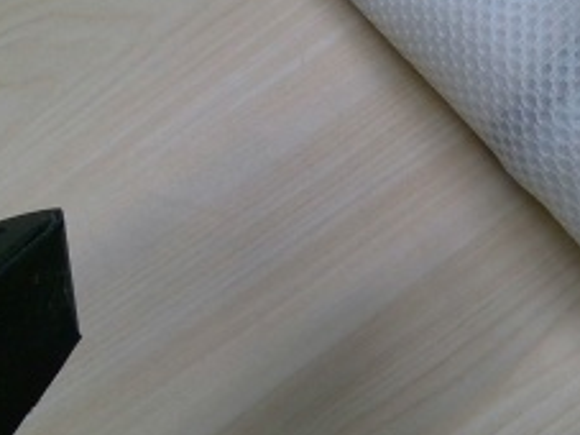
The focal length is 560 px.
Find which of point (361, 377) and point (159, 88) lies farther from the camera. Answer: point (159, 88)
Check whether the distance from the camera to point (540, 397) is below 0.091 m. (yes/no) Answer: no
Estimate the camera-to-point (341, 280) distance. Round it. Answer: 0.17 m
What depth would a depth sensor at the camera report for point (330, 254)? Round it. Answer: 0.17 m
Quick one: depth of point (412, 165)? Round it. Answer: 0.18 m
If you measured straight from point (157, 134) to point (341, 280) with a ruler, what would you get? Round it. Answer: 0.08 m
